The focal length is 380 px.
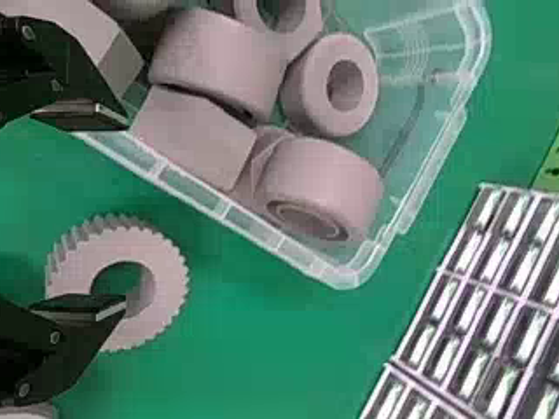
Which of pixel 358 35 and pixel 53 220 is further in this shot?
pixel 358 35

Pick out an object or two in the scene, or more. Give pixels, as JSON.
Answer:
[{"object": "ribbed ring", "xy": [165, 288]}]

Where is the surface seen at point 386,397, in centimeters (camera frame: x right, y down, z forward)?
(16.2, 28.2, 55.7)

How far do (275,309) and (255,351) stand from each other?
0.179 ft

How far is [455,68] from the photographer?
1.157ft

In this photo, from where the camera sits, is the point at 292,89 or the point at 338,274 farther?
the point at 292,89

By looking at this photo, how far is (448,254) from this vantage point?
60.4 cm

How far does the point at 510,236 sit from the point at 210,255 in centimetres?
43.7

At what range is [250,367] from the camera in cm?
44.9

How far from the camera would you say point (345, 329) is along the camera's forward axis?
0.522 meters

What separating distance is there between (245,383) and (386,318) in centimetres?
23.8

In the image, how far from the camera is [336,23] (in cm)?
41.3

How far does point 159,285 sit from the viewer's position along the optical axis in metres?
0.316

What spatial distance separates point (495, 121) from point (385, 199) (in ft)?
1.330

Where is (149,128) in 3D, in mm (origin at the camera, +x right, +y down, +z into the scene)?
(-92, -58, 271)

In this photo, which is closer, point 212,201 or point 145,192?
point 212,201

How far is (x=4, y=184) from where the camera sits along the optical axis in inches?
11.60

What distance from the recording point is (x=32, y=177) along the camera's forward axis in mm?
303
